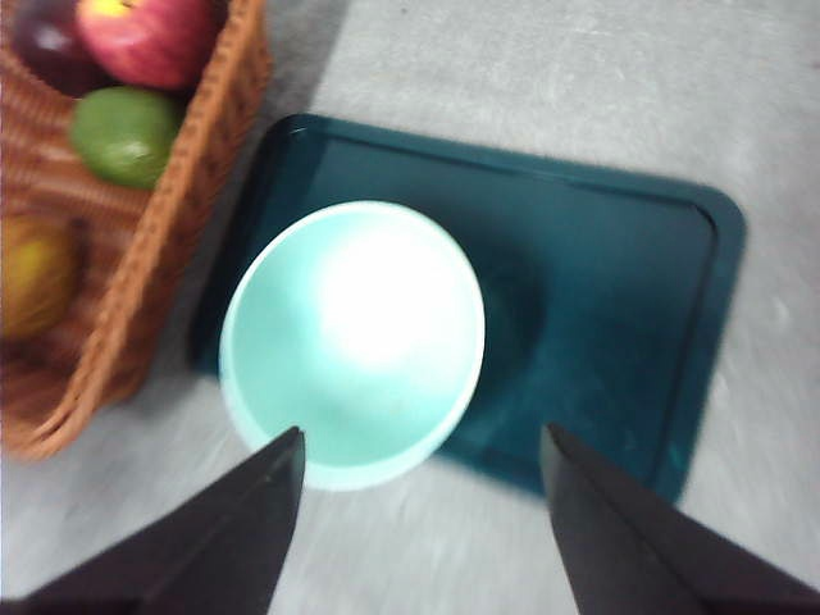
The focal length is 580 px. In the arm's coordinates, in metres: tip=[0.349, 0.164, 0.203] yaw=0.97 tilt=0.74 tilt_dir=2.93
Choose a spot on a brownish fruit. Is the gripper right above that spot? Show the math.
Brownish fruit: at (32, 273)
Going straight down, the gripper lands at: (532, 468)
Gap right in the picture: about -0.251 m
Gap up in the picture: about 0.099 m
Picture right, in the arm's axes = (cos(yaw), sin(yaw)) = (cos(0.97), sin(0.97)) = (0.565, 0.825)
Picture up, in the arm's axes = (-sin(yaw), cos(yaw)) = (-0.825, 0.565)
Move = gap right * picture right + gap up * picture up = -0.251 * (0.565, 0.825) + 0.099 * (-0.825, 0.565) = (-0.223, -0.151) m
Target = tip + move = (0.349, 0.164) + (-0.223, -0.151) = (0.126, 0.013) m
Length of the move = sqrt((-0.223)^2 + (-0.151)^2) = 0.269 m
Lined up (within 0.02 m)? 0.269 >= 0.02, so no
